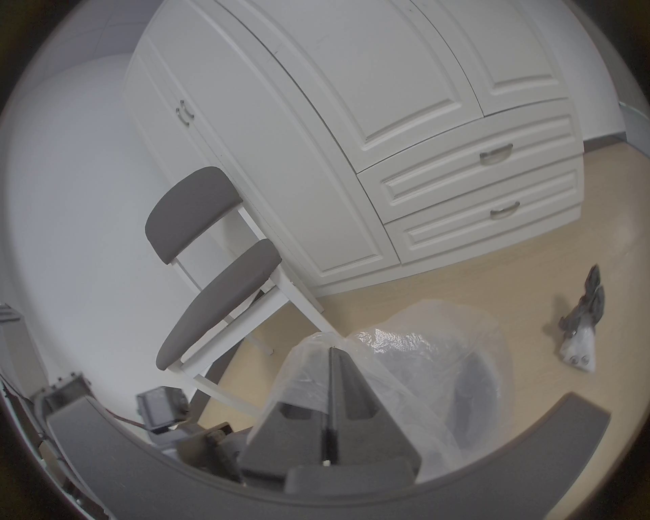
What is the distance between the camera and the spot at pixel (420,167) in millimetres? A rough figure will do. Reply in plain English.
Relative to the camera, the spot at pixel (420,167) sits at a depth of 412 millimeters.
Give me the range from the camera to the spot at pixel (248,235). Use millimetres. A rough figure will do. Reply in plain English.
The spot at pixel (248,235) sits 767 millimeters from the camera.
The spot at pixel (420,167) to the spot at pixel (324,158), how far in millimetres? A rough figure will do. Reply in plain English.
Straight-line distance, the spot at pixel (420,167) to the spot at pixel (324,158): 274 millimeters.
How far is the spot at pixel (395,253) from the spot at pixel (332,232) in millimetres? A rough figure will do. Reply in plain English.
The real-world distance between the spot at pixel (395,253) and the spot at pixel (332,232) is approximately 242 millimeters.
